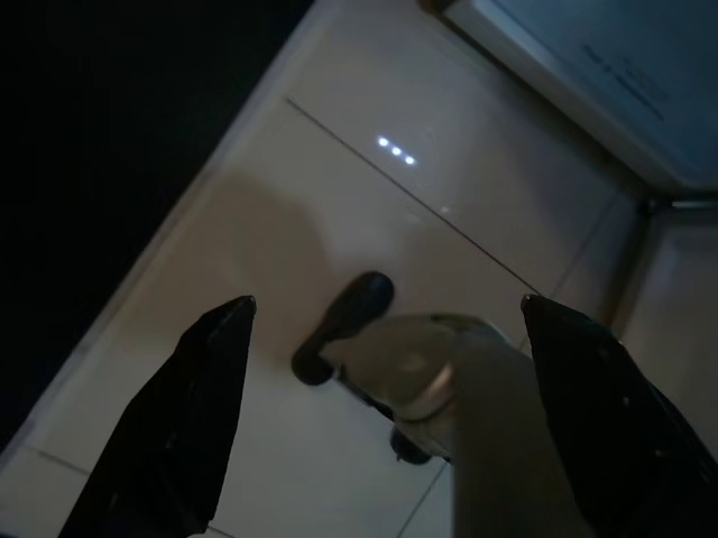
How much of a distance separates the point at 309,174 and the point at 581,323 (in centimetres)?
56.7

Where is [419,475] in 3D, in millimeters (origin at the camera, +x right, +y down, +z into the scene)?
(87, 323, 708)

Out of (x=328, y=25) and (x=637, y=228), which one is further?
(x=637, y=228)

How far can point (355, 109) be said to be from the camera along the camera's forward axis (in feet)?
2.069

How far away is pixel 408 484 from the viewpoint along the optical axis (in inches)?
27.73

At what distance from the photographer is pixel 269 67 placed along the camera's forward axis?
1.971ft

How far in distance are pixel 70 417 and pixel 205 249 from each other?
282 millimetres

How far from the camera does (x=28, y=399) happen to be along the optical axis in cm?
57.7

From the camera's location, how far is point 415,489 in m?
0.708

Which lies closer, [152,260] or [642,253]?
[152,260]

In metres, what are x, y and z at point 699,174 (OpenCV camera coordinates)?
(0.479, -0.133, 0.647)

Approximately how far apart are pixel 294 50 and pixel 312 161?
0.146m

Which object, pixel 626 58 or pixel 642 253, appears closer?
pixel 626 58

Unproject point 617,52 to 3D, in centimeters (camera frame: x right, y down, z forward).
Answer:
(31.0, -26.3, 55.3)

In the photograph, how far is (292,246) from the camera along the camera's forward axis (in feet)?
2.082

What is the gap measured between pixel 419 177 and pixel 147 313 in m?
0.417

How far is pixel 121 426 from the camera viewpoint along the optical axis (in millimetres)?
73

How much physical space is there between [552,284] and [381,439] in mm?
365

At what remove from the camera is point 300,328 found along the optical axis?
2.125 feet

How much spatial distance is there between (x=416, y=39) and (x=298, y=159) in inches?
9.30

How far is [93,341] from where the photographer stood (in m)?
0.589
